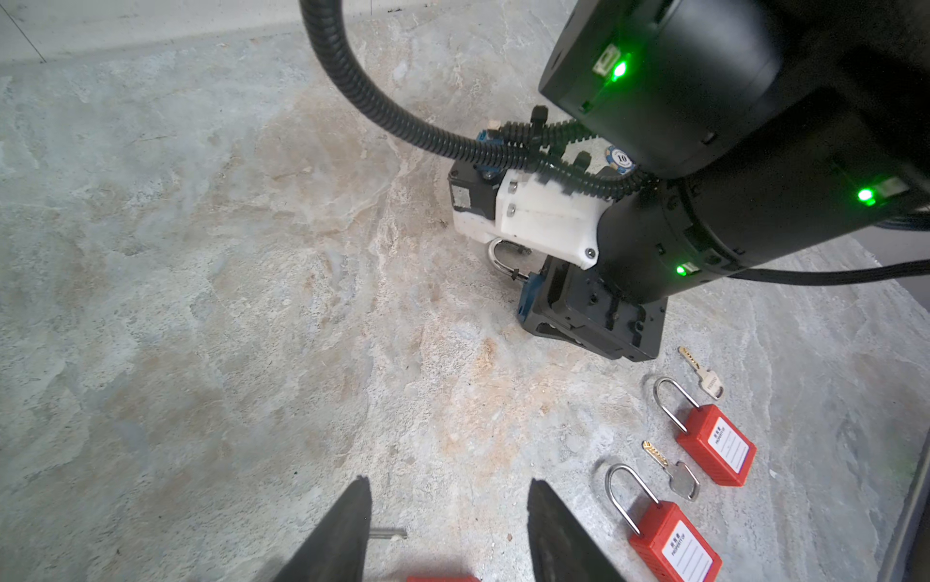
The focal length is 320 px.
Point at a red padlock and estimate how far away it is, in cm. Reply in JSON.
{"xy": [715, 443], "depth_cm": 25.8}
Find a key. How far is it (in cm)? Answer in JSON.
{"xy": [712, 384], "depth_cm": 30.1}
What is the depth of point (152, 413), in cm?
20.1
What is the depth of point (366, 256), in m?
0.27
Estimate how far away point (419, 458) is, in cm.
22.5
